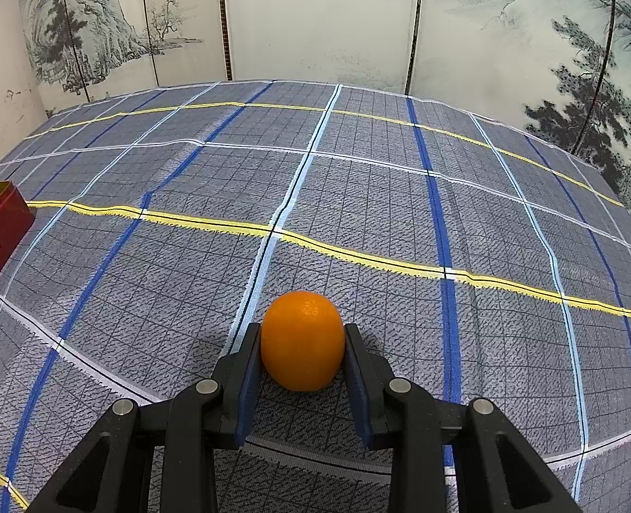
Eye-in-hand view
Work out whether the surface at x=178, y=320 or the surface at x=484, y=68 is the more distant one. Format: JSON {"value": "surface at x=484, y=68"}
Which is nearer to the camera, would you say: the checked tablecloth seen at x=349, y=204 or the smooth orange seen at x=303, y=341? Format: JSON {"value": "smooth orange"}
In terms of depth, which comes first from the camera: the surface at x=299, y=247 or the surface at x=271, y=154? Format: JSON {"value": "surface at x=299, y=247"}
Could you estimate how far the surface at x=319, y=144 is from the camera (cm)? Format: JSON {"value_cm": 24.1}
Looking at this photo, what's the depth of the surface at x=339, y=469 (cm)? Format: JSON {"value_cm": 8.8}
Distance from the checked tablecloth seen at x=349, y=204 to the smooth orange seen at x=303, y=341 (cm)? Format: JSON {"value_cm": 11.5}
